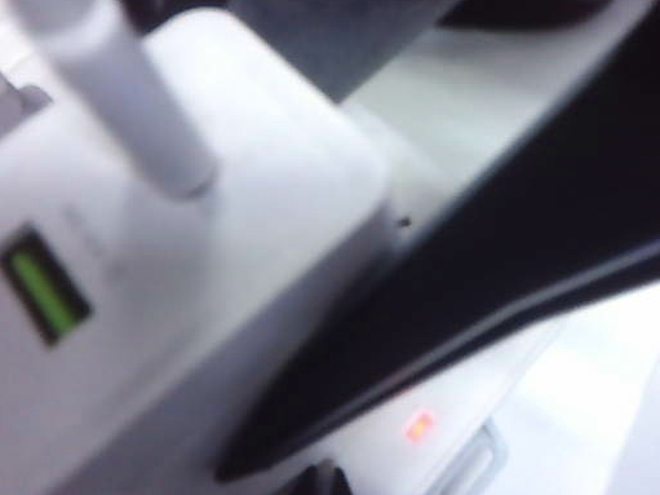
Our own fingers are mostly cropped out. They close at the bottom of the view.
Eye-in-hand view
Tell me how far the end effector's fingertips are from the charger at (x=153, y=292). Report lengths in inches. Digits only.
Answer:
2
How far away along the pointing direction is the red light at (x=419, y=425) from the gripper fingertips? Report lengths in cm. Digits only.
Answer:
3
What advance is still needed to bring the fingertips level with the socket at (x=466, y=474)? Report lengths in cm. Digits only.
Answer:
3
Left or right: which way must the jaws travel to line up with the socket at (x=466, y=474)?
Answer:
right
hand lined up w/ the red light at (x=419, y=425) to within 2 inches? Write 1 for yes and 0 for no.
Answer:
1
